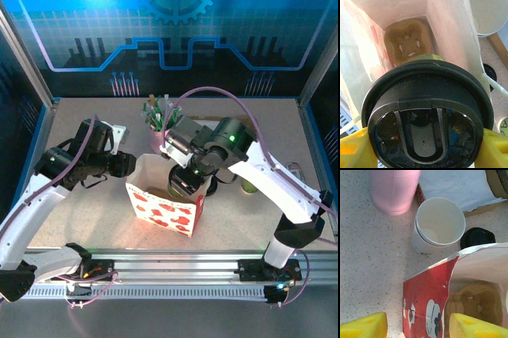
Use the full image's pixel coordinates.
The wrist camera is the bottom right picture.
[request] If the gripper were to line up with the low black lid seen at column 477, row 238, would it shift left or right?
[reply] Right, judging by the image.
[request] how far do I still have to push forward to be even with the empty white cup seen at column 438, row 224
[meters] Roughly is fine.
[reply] 0.27 m.
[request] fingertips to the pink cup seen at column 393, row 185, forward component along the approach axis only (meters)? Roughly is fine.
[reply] Close to 0.25 m.
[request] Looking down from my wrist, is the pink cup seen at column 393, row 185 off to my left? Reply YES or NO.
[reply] YES
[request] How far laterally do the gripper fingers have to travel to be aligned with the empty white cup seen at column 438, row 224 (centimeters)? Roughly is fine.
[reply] 4 cm right.
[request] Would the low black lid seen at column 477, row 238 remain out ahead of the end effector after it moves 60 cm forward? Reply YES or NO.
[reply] NO
